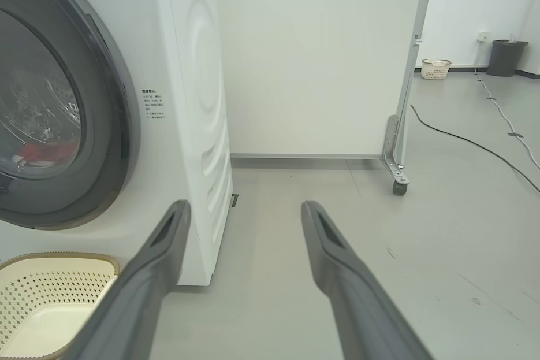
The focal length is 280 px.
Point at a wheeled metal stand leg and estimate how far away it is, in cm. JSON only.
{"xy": [394, 121], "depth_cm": 90.6}
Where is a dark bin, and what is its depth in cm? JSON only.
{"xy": [507, 49], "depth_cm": 185.9}
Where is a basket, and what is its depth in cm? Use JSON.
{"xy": [10, 335], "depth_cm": 54.5}
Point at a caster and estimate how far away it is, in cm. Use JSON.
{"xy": [399, 188], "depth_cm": 85.2}
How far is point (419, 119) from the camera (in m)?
1.413
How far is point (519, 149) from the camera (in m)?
1.034
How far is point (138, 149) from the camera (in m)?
0.444
